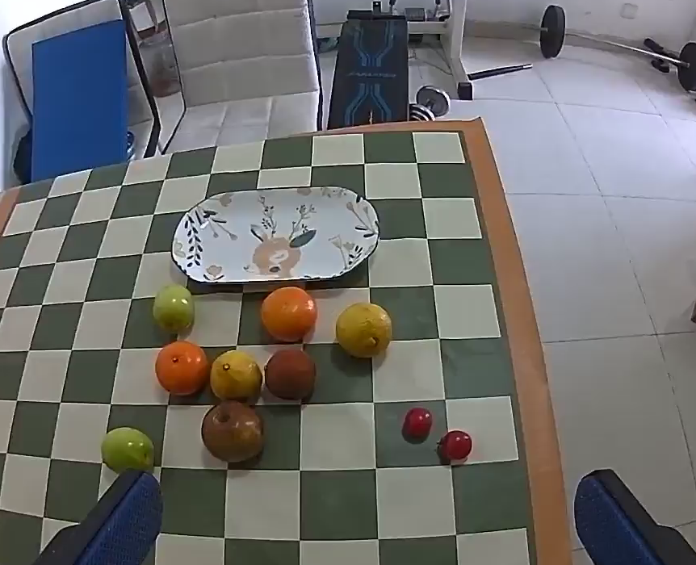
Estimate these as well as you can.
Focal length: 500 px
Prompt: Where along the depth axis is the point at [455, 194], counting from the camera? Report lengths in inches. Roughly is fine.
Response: Maybe 28 in.

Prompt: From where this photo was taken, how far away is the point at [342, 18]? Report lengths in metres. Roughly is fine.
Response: Depth: 2.27 m.

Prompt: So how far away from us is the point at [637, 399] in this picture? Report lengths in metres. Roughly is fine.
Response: Around 1.24 m.

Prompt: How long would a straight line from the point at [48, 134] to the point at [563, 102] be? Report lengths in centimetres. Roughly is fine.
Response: approx 206 cm

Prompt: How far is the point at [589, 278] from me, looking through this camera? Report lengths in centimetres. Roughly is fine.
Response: The depth is 149 cm.

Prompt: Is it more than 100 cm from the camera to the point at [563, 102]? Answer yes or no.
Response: yes

